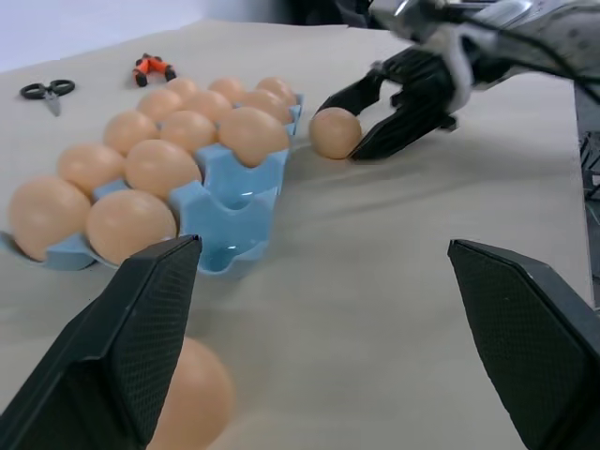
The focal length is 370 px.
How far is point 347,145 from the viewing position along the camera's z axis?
314mm

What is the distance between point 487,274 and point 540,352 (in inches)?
0.86

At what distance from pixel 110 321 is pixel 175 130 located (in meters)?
0.21

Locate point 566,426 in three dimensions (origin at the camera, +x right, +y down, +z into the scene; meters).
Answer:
(0.044, 0.033, 0.060)

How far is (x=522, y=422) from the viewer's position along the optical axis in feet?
0.23

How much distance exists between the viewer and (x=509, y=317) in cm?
7.4

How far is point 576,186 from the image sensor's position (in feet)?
0.94

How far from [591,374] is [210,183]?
20.2 centimetres

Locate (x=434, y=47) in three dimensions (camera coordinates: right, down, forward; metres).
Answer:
(0.103, -0.136, 0.279)

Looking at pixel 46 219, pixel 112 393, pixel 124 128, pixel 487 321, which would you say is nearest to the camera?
pixel 112 393

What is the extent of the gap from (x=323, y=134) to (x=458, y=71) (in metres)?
0.11

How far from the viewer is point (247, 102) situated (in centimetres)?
29.2

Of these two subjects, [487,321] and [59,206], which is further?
[59,206]

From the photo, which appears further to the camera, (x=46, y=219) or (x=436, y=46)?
(x=436, y=46)

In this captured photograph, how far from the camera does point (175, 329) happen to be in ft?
0.27

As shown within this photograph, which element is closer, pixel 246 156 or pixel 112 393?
pixel 112 393

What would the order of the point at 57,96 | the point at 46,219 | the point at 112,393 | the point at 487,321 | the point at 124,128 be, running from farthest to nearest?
the point at 57,96 > the point at 124,128 > the point at 46,219 > the point at 487,321 > the point at 112,393

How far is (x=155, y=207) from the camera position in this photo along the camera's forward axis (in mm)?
187

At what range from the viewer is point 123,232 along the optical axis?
17.5cm

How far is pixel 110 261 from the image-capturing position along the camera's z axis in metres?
0.18

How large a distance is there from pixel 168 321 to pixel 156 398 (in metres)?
0.01

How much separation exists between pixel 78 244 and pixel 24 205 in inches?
1.48

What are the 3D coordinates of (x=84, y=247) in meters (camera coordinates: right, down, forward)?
(-0.104, 0.010, 0.179)
